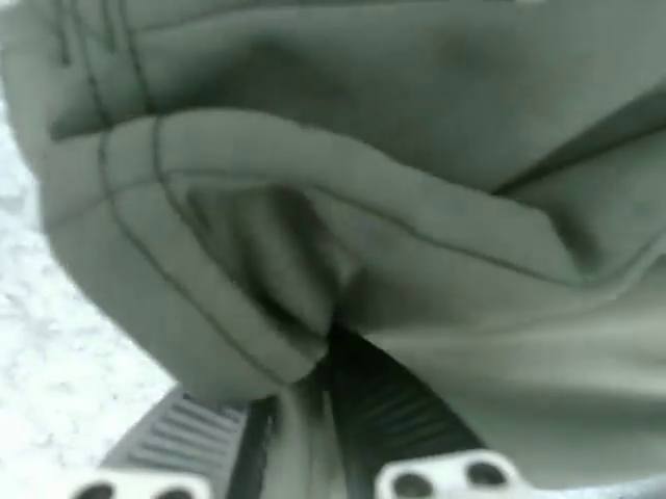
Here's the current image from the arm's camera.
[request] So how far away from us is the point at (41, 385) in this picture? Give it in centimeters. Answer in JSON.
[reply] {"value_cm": 13.4}
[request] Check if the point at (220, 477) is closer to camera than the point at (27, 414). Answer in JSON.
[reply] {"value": true}
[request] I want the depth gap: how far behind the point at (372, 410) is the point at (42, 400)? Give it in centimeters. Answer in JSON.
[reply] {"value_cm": 4.7}
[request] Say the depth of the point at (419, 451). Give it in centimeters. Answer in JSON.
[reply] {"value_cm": 8.2}
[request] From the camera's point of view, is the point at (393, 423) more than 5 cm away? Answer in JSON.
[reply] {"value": true}
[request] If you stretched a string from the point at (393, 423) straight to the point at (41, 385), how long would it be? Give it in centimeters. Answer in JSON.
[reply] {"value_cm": 10.3}
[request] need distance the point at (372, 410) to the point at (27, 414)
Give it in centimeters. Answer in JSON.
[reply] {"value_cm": 11.4}
